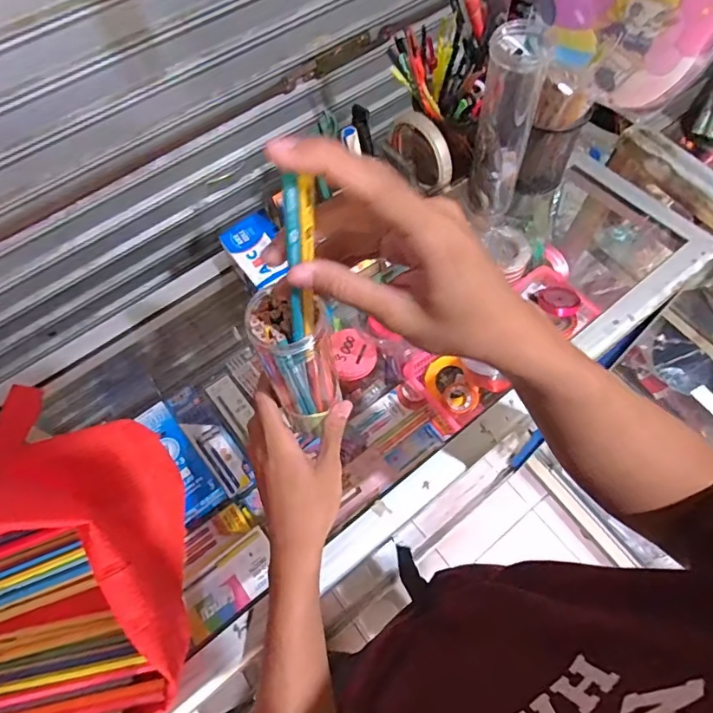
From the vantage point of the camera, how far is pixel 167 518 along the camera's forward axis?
427mm

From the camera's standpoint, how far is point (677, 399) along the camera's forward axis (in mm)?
1015

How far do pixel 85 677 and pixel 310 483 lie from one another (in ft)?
0.754

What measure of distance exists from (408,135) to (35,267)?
2.142 feet

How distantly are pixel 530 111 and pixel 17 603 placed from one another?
0.651 m

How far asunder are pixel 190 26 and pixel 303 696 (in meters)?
0.830

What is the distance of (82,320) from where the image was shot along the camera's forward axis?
93.8 cm

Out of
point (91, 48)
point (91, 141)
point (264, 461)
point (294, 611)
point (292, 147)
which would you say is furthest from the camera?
point (91, 141)

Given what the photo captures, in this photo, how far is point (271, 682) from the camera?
35.7 centimetres

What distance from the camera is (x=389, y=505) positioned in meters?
0.452

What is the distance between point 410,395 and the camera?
0.738 metres

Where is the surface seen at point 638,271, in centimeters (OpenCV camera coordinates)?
(44.7, -13.5, 78.4)

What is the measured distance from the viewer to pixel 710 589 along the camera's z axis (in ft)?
0.914

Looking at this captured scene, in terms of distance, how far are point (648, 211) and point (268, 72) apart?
2.088 ft

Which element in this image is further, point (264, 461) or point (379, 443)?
point (379, 443)

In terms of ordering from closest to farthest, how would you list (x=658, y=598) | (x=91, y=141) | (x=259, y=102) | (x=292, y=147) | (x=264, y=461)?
(x=292, y=147) < (x=658, y=598) < (x=264, y=461) < (x=91, y=141) < (x=259, y=102)

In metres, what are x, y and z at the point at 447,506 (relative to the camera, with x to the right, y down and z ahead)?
(0.230, 0.380, 1.259)

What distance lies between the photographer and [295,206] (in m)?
0.230

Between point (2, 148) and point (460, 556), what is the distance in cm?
130.9

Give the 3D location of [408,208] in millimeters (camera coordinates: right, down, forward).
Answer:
(23, -66, 221)

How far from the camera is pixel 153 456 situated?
1.464ft

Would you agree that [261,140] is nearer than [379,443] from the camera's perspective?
No

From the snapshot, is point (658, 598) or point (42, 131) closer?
point (658, 598)
